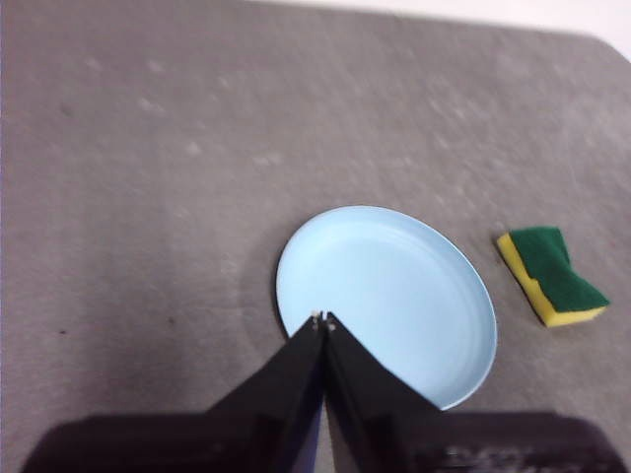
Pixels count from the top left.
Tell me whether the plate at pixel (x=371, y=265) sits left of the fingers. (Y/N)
N
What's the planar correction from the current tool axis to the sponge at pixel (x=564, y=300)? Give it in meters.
It's 0.234 meters to the right and 0.139 meters down in the gripper's frame.
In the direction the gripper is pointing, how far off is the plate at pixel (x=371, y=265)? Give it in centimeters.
I'd say 28.2 centimeters.
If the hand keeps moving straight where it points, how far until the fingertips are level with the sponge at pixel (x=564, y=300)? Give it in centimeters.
Roughly 27.4 centimeters ahead of the tips.
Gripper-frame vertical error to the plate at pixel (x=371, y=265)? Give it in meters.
The gripper's vertical error to the plate at pixel (x=371, y=265), expressed in its own frame, is 0.106 meters down.
